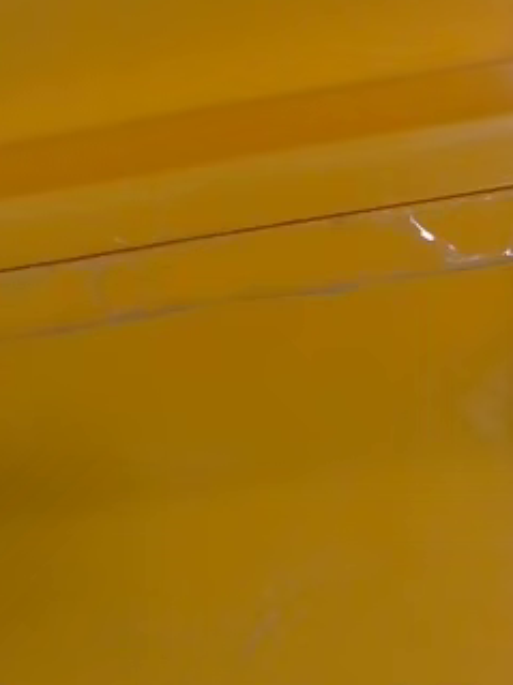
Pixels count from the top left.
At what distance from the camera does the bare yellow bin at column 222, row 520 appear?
11.0 in
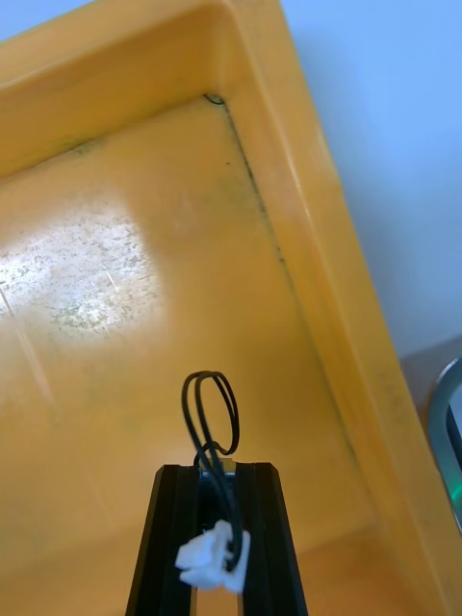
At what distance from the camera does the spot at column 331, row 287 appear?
5.7 in
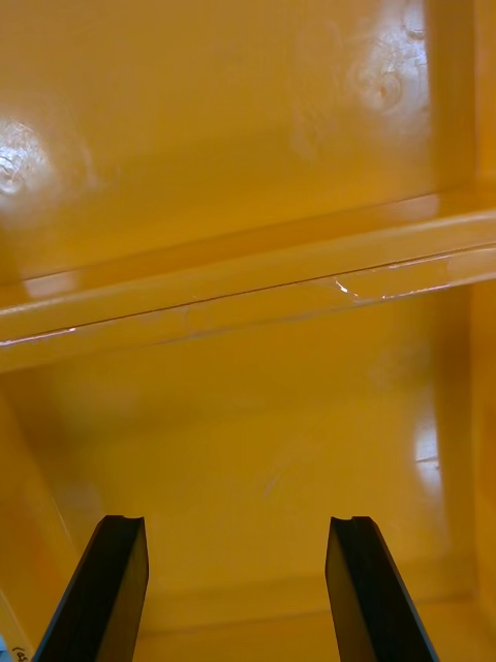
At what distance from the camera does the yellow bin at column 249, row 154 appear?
8.7 in
